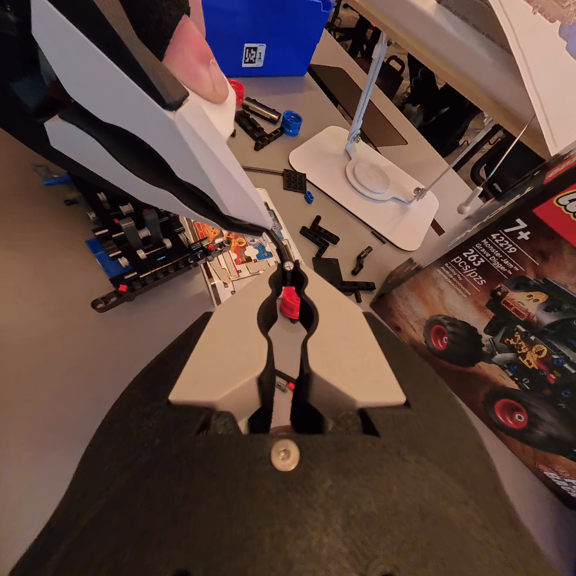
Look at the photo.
Query: The blue bin seen at (265,37) or point (171,240), which one's closer? Tell me briefly.
Result: Closer: point (171,240)
Query: Please give distance of point (171,240) from the blue bin seen at (265,37). Give it in cm. Tell me briefly.
Result: 39.5 cm
Query: Quick one: point (560,190) nearer the lens than point (256,105)? Return a boolean.
Result: True
